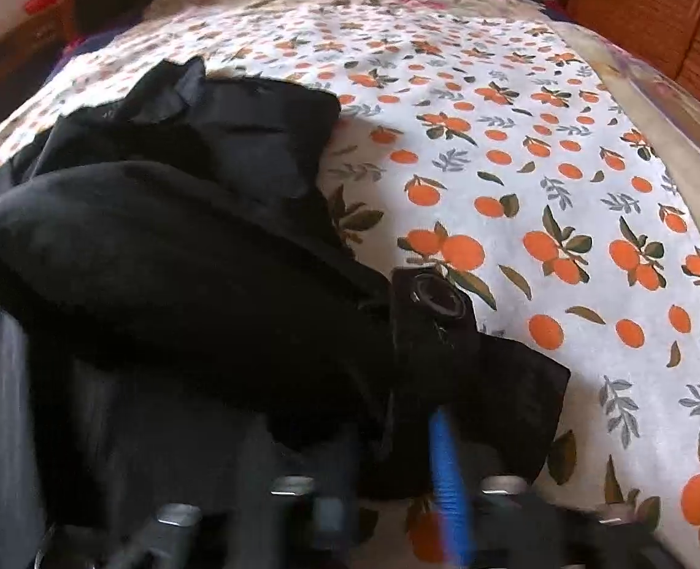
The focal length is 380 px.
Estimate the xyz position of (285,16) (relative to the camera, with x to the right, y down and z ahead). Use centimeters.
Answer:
(-15.9, -58.1, 66.1)

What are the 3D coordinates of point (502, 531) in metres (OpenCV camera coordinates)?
(0.029, 0.048, 0.057)

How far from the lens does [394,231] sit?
0.717 ft

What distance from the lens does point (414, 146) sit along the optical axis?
28.4 cm

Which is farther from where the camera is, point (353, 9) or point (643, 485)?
point (353, 9)

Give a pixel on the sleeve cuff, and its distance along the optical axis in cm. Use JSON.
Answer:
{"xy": [460, 369], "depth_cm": 11.8}

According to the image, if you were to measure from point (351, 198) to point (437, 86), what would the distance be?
0.232m

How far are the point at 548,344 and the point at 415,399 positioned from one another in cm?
10.0

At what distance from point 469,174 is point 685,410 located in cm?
21.6

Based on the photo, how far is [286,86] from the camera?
319 millimetres

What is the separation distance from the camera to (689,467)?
0.377 ft

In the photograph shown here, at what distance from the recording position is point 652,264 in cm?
19.9

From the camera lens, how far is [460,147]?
0.284 m

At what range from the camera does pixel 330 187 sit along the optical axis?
246mm

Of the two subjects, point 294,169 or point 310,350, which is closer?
point 310,350

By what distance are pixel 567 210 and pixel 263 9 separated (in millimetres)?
942

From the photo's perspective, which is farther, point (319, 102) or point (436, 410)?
point (319, 102)

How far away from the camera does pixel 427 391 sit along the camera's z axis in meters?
0.113
